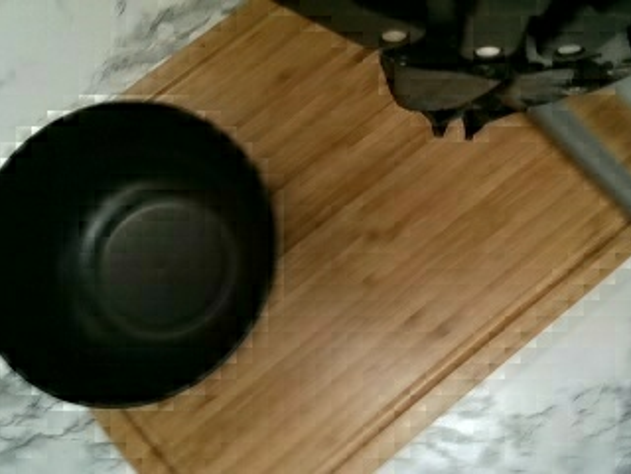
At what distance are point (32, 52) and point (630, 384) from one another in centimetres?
47.3

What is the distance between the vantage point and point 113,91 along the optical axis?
17.68 inches

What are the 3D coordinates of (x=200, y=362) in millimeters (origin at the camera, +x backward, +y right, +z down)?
(-352, -65, 71)

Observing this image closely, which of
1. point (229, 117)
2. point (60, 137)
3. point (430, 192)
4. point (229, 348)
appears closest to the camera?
point (229, 348)

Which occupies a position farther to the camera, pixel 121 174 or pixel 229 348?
pixel 121 174

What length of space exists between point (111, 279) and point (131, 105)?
0.115 meters

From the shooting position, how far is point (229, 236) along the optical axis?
394 millimetres

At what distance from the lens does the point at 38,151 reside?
1.172ft

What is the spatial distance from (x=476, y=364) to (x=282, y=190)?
0.164 meters

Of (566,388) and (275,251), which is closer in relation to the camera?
(275,251)

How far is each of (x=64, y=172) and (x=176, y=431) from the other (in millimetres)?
170

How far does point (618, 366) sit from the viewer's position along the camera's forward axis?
0.367m

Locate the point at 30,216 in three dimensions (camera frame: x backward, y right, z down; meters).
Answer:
(-0.371, -0.168, -0.012)

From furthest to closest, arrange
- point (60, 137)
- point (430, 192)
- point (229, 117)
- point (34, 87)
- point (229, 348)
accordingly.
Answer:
point (34, 87) → point (229, 117) → point (430, 192) → point (60, 137) → point (229, 348)

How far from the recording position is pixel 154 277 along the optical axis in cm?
39.6

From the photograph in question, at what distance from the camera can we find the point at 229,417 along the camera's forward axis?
0.375 m

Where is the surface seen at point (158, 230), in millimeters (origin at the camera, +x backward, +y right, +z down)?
(-401, -101, -5)

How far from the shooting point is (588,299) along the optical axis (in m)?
0.375

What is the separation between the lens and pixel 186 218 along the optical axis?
401mm

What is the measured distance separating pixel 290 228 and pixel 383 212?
0.061 m

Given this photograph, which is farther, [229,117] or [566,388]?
[229,117]

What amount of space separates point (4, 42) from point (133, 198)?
0.596 ft

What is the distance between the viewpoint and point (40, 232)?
0.378 meters
